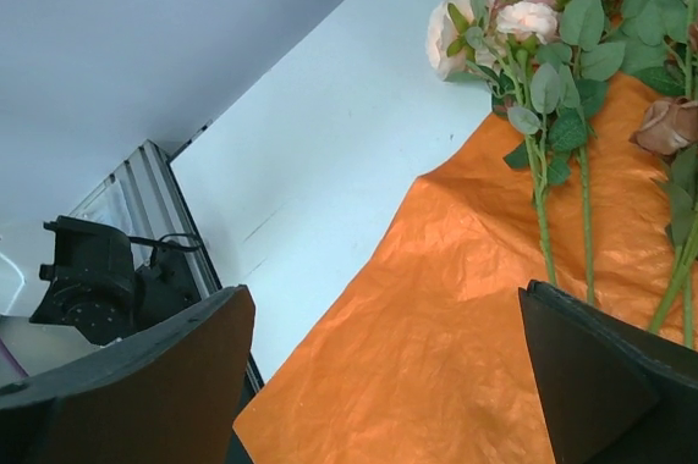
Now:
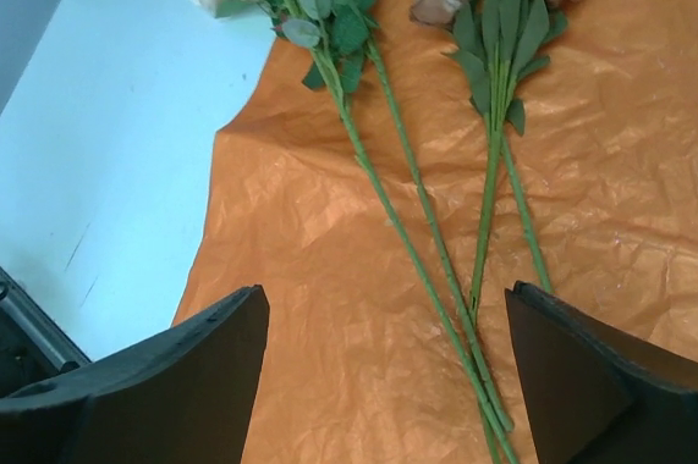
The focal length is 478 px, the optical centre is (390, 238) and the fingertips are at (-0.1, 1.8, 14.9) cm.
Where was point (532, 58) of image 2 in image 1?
out of view
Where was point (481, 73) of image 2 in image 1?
[686, 209]
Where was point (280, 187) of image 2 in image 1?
[456, 241]
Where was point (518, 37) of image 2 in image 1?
out of view
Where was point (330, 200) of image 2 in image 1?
[498, 269]
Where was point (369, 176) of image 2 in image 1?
[546, 262]
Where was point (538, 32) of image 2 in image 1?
out of view
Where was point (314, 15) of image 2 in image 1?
[540, 108]
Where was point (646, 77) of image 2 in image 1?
out of view
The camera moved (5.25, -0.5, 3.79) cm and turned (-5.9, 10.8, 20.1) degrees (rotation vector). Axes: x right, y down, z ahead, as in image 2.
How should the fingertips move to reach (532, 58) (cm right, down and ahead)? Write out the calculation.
Same point in image 1: out of view, so can't triangulate
Depth ~ 28.9 cm
Right of the camera = (x - centre x) * depth / focal length = (532 - 390) * 28.9 / 478 = 8.6 cm
Down from the camera = (y - centre y) * depth / focal length = (58 - 238) * 28.9 / 478 = -10.9 cm
From the fingertips = (right, down, depth) - fingertips = (8.6, -10.9, 28.9) - (-0.1, 1.8, 14.9) = (8.7, -12.7, 14.0) cm
Between the fingers? no
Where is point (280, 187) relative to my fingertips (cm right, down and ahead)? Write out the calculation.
Same point in image 1: (456, 241)
Lens distortion: small
Without the rotation = (456, 241) rotated by (5.9, -10.8, -20.1) degrees = (356, 185)
Shift in x = 356 - 280 = 76 px
Pixels from centre = 356 - 390 = -34 px
Depth = (focal length * move right - pixels from centre * move ahead) / shift = (478 * 5.25 - (-34) * 3.79) / 76 = (2509.5 - (-128.86)) / 76 = 2638.36 / 76 = 34.7 cm
Right of the camera = (x - centre x) * depth / focal length = (280 - 390) * 34.7 / 478 = -8.0 cm
Down from the camera = (y - centre y) * depth / focal length = (187 - 238) * 34.7 / 478 = -3.7 cm
From the fingertips = (right, down, depth) - fingertips = (-8.0, -3.7, 34.7) - (-0.1, 1.8, 14.9) = (-7.9, -5.5, 19.8) cm
Between the fingers? no
